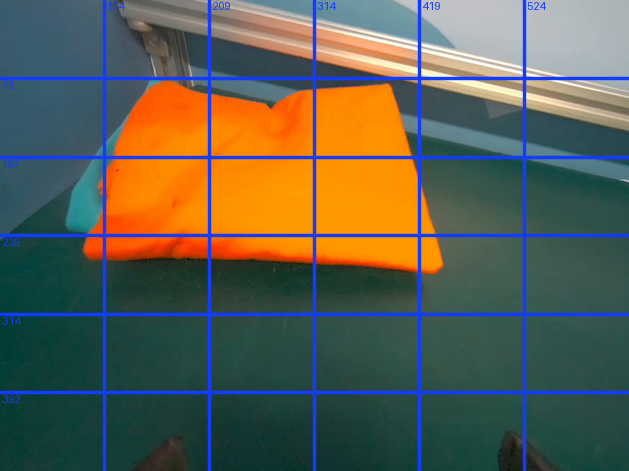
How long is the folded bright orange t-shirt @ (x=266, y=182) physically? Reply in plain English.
The span of the folded bright orange t-shirt @ (x=266, y=182) along its longest direction is 206 millimeters.
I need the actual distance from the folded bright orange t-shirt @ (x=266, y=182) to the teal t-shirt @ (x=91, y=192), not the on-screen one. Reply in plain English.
The distance of the folded bright orange t-shirt @ (x=266, y=182) from the teal t-shirt @ (x=91, y=192) is about 118 millimeters.
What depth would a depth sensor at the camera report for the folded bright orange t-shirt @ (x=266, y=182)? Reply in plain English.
In camera coordinates, the folded bright orange t-shirt @ (x=266, y=182) has a depth of 200 millimeters.
